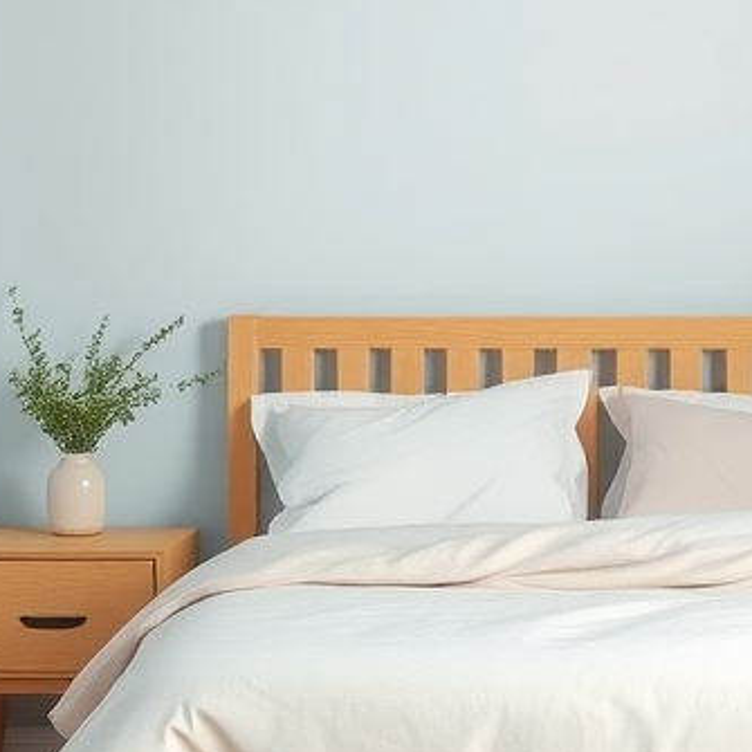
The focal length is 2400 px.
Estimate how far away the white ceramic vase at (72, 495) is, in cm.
468.8
